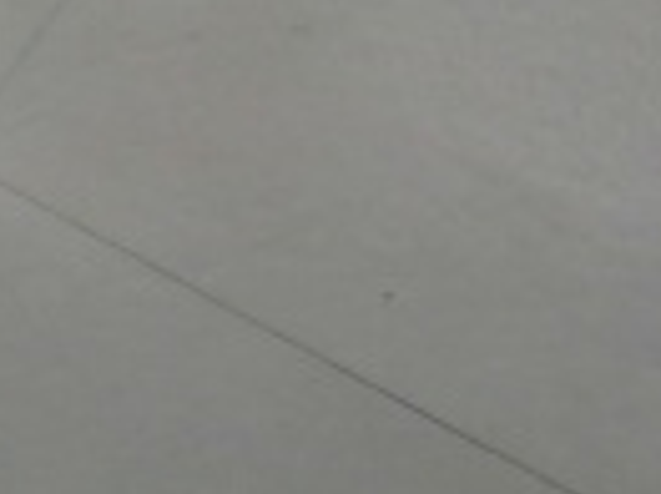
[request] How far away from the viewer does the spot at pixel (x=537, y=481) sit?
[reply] 6.9in
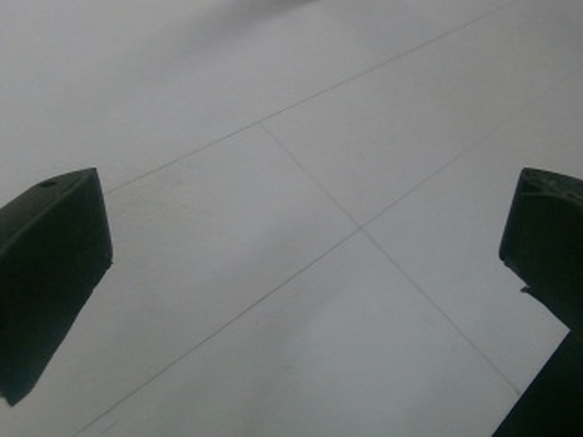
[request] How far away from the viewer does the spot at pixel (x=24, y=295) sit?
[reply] 2.3in
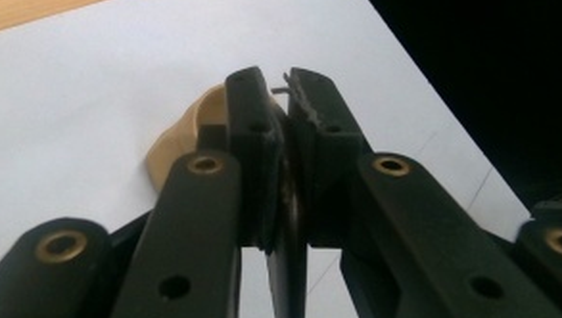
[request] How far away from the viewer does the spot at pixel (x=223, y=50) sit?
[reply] 15.3in
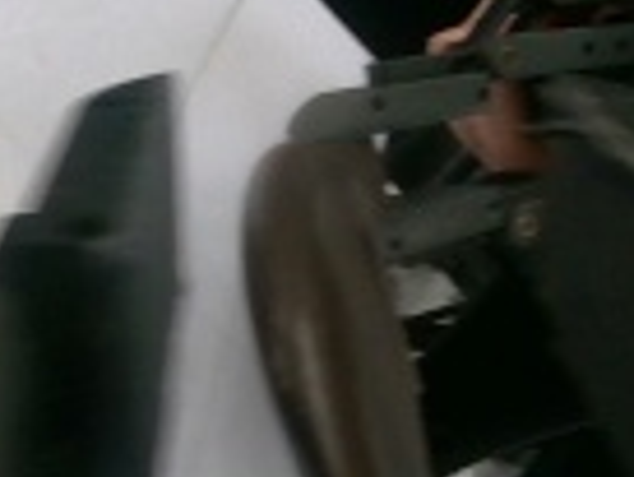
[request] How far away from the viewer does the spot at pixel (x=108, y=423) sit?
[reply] 3.5in
